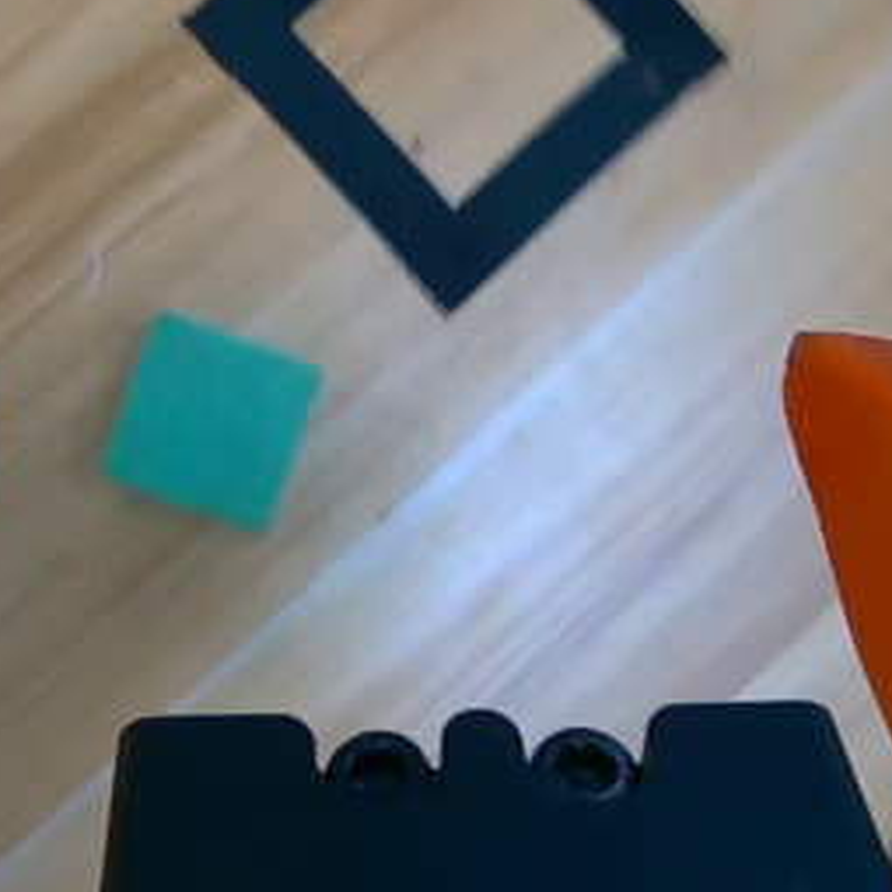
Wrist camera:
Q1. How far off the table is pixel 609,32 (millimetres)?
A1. 0 millimetres

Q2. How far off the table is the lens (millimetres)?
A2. 349 millimetres

